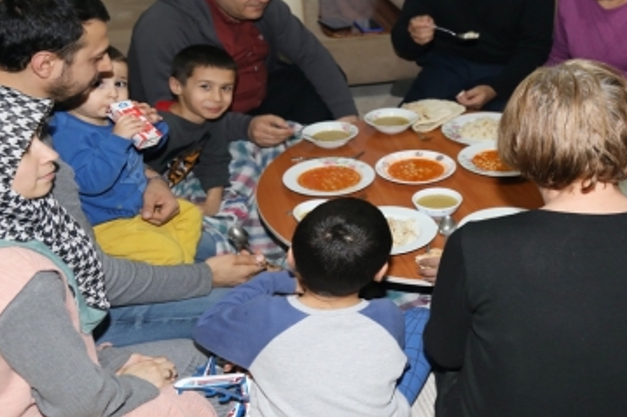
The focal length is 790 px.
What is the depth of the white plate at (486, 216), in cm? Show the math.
Opposite edges: (455, 226), (525, 209)
Physical span ≈ 19.5 cm
Span in pixels = √((525 - 455)² + (226 - 209)²) = 72 px
Depth = focal length × physical span / span in pixels = 790 × 19.5 / 72 = 214.0 cm
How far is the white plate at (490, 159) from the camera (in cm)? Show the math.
Opposite edges: (457, 155), (519, 174)
Physical span ≈ 21.0 cm
Span in pixels = √((519 - 457)² + (174 - 155)²) = 65 px
Depth = focal length × physical span / span in pixels = 790 × 21.0 / 65 = 255.2 cm
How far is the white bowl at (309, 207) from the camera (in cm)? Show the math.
Opposite edges: (296, 221), (326, 198)
Physical span ≈ 10.8 cm
Span in pixels = √((326 - 296)² + (221 - 198)²) = 38 px
Depth = focal length × physical span / span in pixels = 790 × 10.8 / 38 = 224.5 cm
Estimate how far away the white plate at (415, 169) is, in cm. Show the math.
Opposite edges: (375, 167), (456, 167)
Physical span ≈ 26.4 cm
Span in pixels = 456 - 375 = 81 px
Depth = focal length × physical span / span in pixels = 790 × 26.4 / 81 = 257.5 cm
